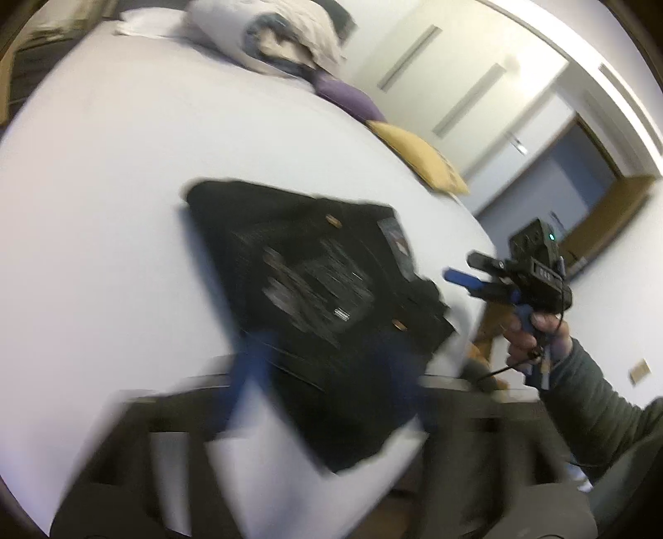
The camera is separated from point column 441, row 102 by two thousand six hundred thirty-eight millimetres.
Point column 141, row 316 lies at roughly one hundred forty-three millimetres from the camera.
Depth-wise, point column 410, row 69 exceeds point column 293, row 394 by two thousand four hundred thirty-seven millimetres.
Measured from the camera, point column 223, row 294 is one hundred ninety-two millimetres away.
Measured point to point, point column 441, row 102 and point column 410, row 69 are six hundred forty-one millimetres apart.
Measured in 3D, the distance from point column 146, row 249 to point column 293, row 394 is one hundred fifty-nine millimetres.
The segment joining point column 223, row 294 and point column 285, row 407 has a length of ninety-nine millimetres.
